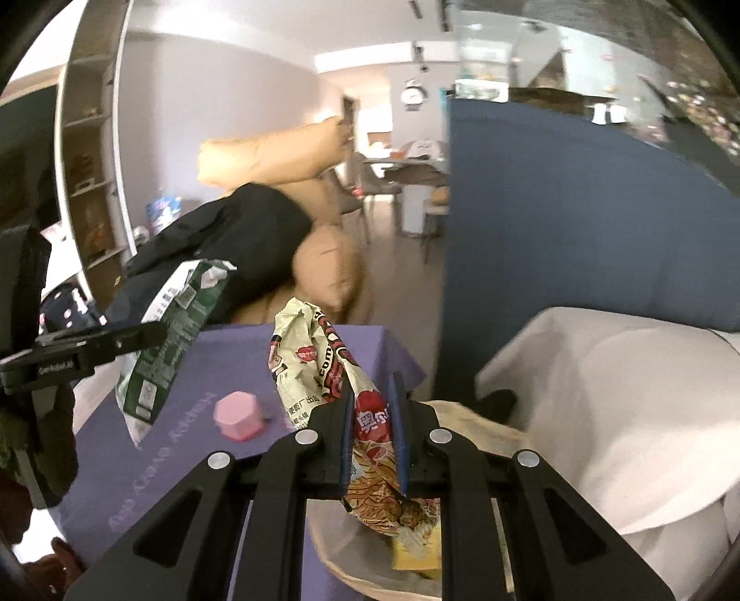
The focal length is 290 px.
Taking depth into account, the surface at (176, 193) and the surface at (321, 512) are 250.6 cm apart.
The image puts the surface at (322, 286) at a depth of 62.6 cm.
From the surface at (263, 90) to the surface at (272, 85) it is 20.3 cm.
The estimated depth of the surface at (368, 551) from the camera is 21.1 cm.
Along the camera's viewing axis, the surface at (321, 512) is 22.8 cm out.
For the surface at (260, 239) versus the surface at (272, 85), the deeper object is the surface at (272, 85).
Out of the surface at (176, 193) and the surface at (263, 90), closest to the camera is the surface at (176, 193).
